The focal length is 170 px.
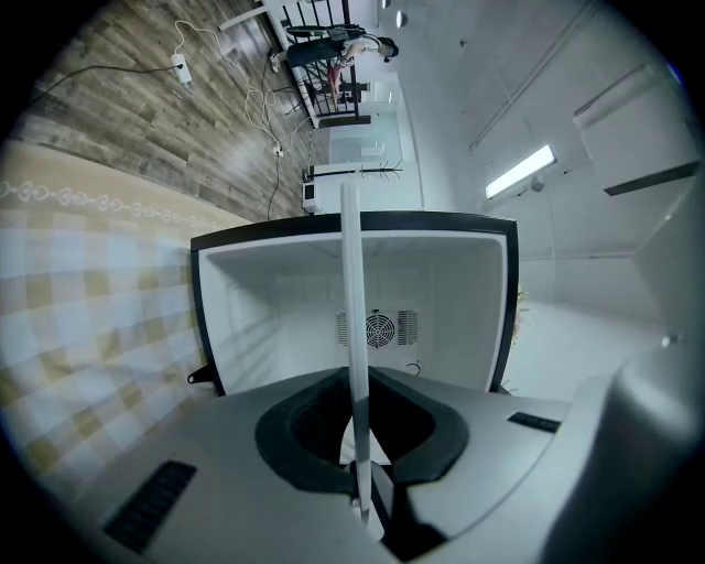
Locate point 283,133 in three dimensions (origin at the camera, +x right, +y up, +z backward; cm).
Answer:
(-99.9, 211.6, -178.4)

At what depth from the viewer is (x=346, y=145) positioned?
2.945 metres

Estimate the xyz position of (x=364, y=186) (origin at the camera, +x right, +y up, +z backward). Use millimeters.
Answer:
(188, 1816, -2881)

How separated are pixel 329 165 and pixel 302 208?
110.5 cm

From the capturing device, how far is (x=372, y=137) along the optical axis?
2843mm

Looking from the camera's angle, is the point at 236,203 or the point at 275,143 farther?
the point at 275,143

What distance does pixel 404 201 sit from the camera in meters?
2.819

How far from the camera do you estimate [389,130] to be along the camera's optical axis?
2763 mm

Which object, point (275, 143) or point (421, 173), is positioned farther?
point (421, 173)

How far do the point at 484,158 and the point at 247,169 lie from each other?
3.671 meters

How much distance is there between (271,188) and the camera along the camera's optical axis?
1.712m

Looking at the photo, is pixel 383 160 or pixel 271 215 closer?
pixel 271 215

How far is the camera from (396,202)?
9.316ft

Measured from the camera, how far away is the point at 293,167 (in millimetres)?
2218

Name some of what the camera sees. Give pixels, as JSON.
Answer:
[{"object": "long fluorescent tube lamp", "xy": [520, 172]}, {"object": "yellow-and-white checked covering", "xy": [66, 331]}]

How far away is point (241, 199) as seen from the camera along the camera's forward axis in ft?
4.100

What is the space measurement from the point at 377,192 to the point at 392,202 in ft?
1.135

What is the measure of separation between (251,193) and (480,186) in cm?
365.5
